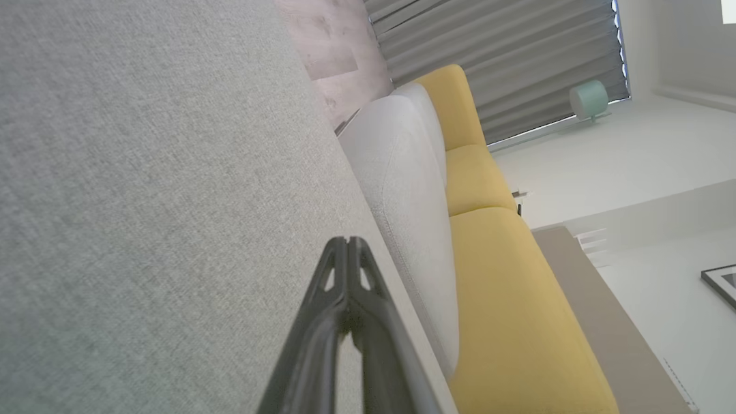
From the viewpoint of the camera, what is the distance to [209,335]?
139 millimetres

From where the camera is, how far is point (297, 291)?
0.205m

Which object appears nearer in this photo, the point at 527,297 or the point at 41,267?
the point at 41,267

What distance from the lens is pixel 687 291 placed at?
1.511m

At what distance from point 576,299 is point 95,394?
1.603m

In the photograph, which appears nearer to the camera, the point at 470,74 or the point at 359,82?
the point at 359,82

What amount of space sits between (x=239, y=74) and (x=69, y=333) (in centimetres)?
18.3

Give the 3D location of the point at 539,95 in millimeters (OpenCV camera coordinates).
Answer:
(1627, -1060, 3308)

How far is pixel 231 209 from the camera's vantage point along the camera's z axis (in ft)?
0.572

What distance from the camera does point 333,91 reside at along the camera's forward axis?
1.615 metres

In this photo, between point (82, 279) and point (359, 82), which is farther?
point (359, 82)

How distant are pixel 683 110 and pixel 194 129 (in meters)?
3.470

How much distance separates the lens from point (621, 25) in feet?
9.748

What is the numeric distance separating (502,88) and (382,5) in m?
1.387

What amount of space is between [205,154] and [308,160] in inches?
4.60

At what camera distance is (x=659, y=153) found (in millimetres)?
2134

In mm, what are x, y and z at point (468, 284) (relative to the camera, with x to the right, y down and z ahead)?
(358, 275, 1206)

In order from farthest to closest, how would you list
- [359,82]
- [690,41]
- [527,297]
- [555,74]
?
1. [555,74]
2. [690,41]
3. [359,82]
4. [527,297]

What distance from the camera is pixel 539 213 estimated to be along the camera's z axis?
2.034 metres

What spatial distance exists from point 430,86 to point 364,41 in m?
0.632

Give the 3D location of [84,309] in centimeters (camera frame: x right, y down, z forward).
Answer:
(-9.2, 3.3, 9.9)

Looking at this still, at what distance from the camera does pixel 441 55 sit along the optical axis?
3.304 meters

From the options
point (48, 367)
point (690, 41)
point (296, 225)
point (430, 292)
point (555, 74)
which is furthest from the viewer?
point (555, 74)
